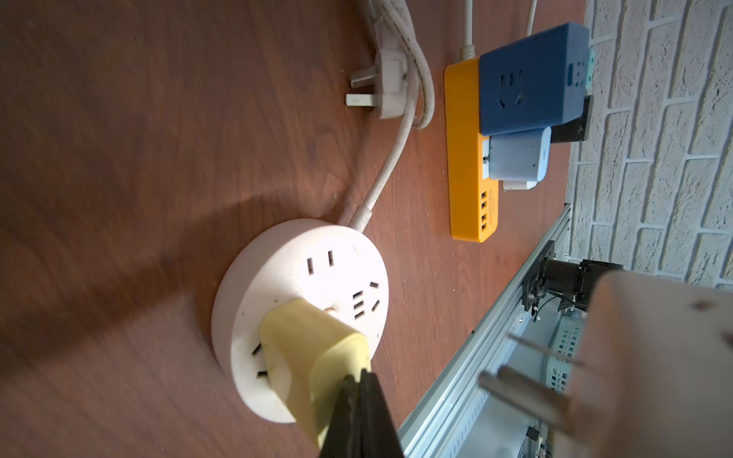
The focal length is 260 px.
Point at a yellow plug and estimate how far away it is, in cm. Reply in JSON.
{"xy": [314, 349], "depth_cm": 8.6}
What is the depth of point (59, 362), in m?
0.089
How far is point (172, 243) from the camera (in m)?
0.105
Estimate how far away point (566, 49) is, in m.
0.165
